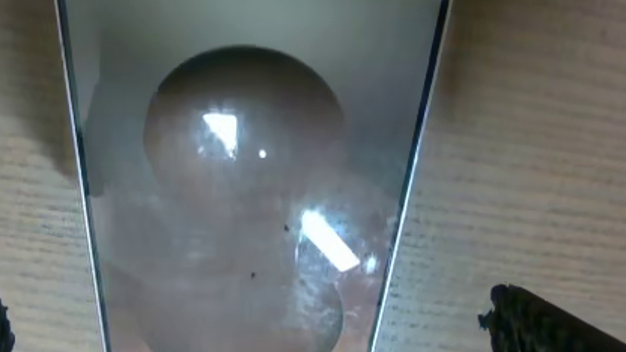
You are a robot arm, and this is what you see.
Is the phone seen at (253, 0) inside 4.4 cm of the manipulator's finger tips? Reply YES or NO.
Answer: NO
